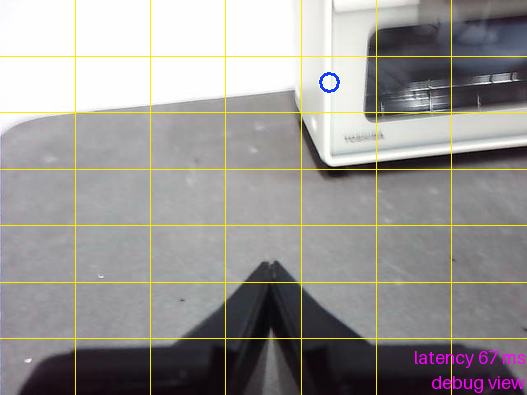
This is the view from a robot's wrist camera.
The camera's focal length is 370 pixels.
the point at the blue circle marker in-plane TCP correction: 57 millimetres right / 50 millimetres up
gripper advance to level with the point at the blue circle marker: 258 millimetres
